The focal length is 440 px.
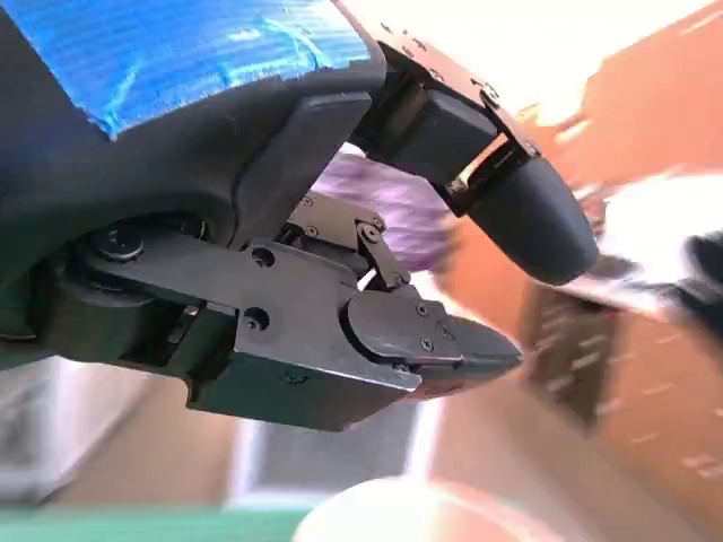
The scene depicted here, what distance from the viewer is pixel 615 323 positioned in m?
2.388

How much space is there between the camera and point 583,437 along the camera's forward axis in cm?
237.8

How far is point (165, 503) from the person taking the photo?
1373 millimetres

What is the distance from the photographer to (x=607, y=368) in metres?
2.375

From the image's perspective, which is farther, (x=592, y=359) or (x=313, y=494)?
(x=592, y=359)

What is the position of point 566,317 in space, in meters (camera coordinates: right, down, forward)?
(1.306, 0.279, 2.790)

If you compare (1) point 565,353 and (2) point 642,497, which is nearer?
(2) point 642,497

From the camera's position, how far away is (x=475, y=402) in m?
2.638

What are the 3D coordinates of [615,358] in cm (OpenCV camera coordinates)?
(135.6, 45.1, 233.8)

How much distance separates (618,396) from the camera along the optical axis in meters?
2.258

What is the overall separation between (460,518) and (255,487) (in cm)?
124.8

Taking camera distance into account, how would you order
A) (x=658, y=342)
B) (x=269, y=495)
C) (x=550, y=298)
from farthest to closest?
(x=550, y=298)
(x=658, y=342)
(x=269, y=495)

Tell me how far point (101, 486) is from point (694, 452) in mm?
2267

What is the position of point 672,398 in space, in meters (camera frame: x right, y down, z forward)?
(1.403, 0.558, 1.967)

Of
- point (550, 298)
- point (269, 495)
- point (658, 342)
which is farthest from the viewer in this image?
point (550, 298)

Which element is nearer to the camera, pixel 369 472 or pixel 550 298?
pixel 369 472

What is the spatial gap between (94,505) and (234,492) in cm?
40.4

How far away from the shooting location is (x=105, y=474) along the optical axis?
1.449 m

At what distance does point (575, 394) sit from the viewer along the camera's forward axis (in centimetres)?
256.9

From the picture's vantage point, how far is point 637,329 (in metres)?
2.230

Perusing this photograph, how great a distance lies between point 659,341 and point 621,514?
825 millimetres

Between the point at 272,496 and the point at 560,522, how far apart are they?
1061 millimetres

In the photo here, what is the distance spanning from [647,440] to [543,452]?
463mm
